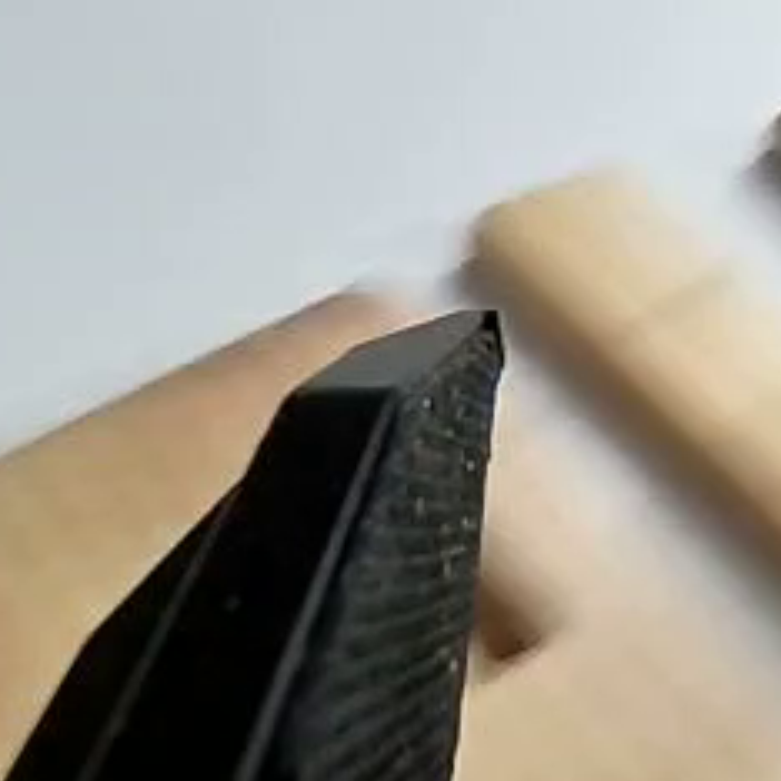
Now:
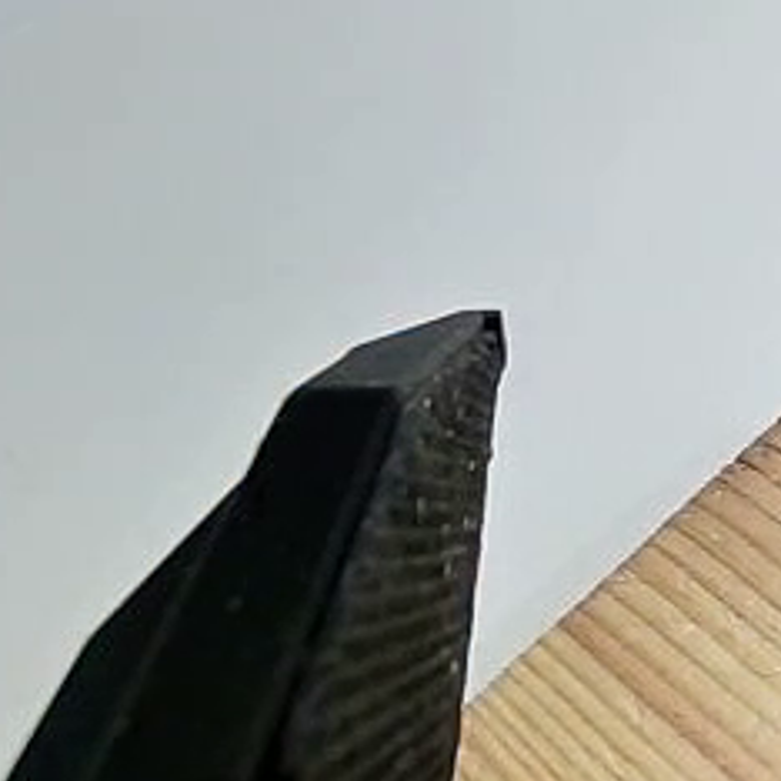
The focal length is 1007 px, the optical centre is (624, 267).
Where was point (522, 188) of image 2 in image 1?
out of view
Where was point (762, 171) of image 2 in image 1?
[402, 31]
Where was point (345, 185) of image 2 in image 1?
out of view
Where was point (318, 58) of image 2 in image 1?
out of view
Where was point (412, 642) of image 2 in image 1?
on the gripper
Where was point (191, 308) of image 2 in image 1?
out of view
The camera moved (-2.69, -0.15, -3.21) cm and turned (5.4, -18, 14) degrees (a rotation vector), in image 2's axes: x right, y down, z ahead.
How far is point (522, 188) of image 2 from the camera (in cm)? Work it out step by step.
Same point in image 1: out of view, so can't triangulate
Depth ≈ 32.7 cm
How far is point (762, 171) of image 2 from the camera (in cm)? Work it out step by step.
Same point in image 1: (402, 31)
Lens distortion: small
With the camera's turn undone = (402, 31) rotated by (-5.4, 18, -14) degrees = (683, 154)
Disparity in x = 683 − 762 = -79 px
Pixels from centre = 683 − 624 = 59 px
Depth = (focal length × move right − pixels from centre × move ahead) / disparity = (1007 × (-2.69) − 59 × (-3.21)) / (-79) = (-2708.83 − (-189.39)) / (-79) = -2519.44 / (-79) = 31.9 cm
